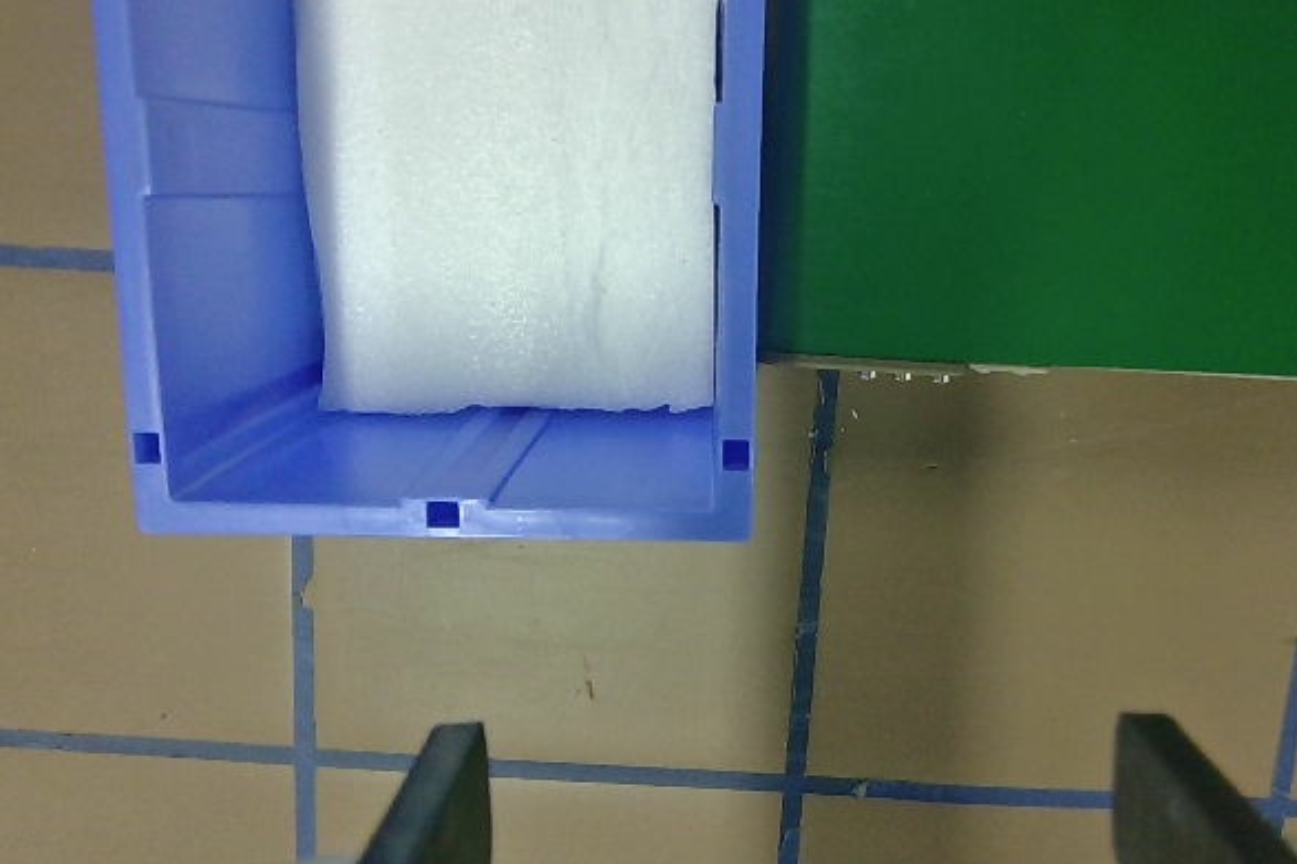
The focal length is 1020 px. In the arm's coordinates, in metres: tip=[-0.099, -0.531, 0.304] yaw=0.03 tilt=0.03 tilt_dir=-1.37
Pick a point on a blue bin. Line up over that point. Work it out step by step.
Blue bin: pixel (237, 454)
Spot straight below the gripper: (752, 473)
Gap right in the image ≈ -0.186 m
Gap up in the image ≈ 0.002 m
Image right, in the arm's axes = (cos(yaw), sin(yaw)) = (cos(0.03), sin(0.03)) = (1.000, 0.030)
Image up, in the arm's axes = (-sin(yaw), cos(yaw)) = (-0.030, 1.000)
Move = gap right × image right + gap up × image up = -0.186 × (1.000, 0.030) + 0.002 × (-0.030, 1.000) = (-0.186, -0.004) m
Target = tip + move = (-0.099, -0.531) + (-0.186, -0.004) = (-0.285, -0.535) m
Distance to move = √((-0.186)² + (-0.004)²) = 0.186 m
Lined up to begin with (within 0.02 m)? 0.186 ≥ 0.02, so no
